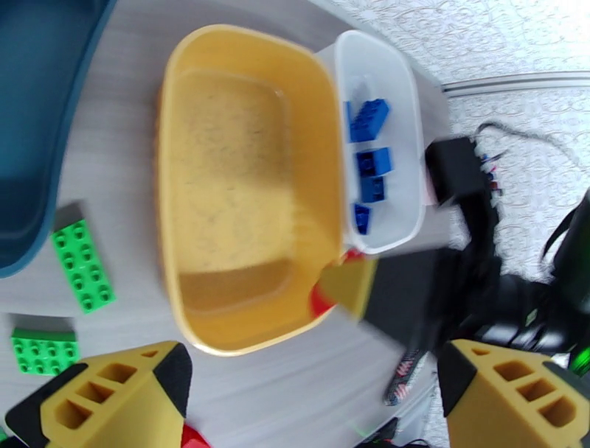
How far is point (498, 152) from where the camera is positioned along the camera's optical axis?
24.15 inches

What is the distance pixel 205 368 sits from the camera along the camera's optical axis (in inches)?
10.21

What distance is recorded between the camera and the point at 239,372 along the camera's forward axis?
0.941ft

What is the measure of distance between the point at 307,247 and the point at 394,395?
389 millimetres

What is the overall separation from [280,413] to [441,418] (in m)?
0.666

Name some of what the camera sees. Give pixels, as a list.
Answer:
- teal tub (36, 133)

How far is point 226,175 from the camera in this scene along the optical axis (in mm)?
266

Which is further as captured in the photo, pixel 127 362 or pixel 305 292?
pixel 305 292

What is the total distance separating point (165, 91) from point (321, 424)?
0.454 meters

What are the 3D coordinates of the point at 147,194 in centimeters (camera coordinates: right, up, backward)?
(-12.5, 1.8, -22.2)

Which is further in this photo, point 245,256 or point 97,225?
point 245,256

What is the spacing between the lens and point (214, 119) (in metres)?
0.255

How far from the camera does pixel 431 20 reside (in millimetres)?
402

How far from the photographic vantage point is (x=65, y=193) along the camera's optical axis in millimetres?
173

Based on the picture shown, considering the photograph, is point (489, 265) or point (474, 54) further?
point (474, 54)

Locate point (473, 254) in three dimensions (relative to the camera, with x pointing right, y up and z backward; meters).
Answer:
(0.094, -0.020, -0.153)

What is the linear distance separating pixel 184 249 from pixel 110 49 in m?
0.184

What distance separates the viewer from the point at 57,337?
0.157 metres
